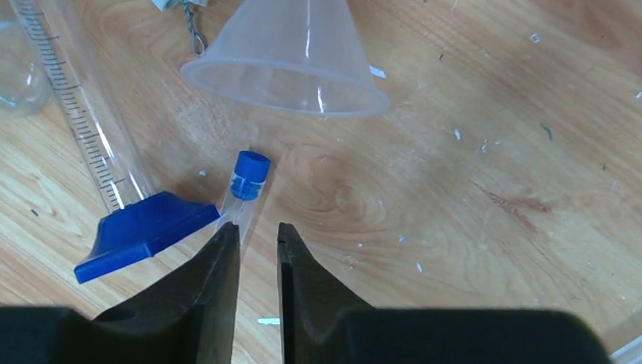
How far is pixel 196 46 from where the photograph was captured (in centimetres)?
16.3

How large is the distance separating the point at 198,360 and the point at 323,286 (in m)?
0.03

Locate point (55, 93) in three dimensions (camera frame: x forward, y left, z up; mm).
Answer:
(159, 102, 34)

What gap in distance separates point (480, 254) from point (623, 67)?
0.08 meters

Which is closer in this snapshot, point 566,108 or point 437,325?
point 437,325

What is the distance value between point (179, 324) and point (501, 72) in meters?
0.14

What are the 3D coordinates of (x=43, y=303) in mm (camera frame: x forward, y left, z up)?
(200, 135, -59)

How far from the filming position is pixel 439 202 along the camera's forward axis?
173 millimetres

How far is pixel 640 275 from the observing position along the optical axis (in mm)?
175

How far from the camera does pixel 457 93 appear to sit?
162 mm

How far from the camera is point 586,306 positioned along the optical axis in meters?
0.18

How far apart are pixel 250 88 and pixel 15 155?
4.46 inches

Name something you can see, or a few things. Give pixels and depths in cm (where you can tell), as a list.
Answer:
- clear funnel (297, 37)
- blue cap (250, 174): 16.5 cm

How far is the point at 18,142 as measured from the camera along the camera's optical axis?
0.589ft

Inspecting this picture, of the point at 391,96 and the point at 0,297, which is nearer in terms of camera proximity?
the point at 391,96

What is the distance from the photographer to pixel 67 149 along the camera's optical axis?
179 mm

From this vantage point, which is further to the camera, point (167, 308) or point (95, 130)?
point (95, 130)

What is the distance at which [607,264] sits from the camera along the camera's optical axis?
0.572 ft
